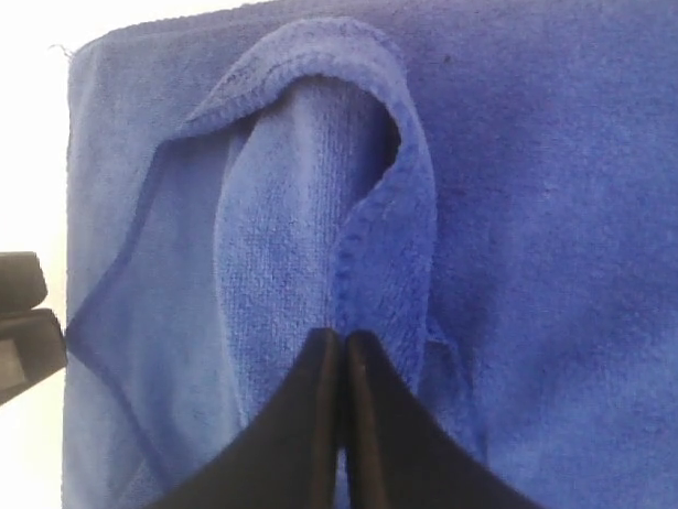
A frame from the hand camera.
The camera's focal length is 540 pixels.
(1) Which is the more distant of the surface at (119,396) and the surface at (561,96)?
Solution: The surface at (119,396)
(2) What is the depth value of the surface at (588,12)? No need to be exact.
Solution: About 0.12 meters
(3) If I'm looking through this camera, how far away is the surface at (408,84)? No need to be exact.
Solution: About 0.14 meters
(4) Depth to the surface at (437,413), please. No need to be exact.
Solution: About 0.14 meters
(5) Camera-to-surface at (479,266) range? No need to be exact.
Solution: About 0.14 meters
(6) Are the camera and the surface at (550,215) less than 0.29 meters apart?
Solution: Yes
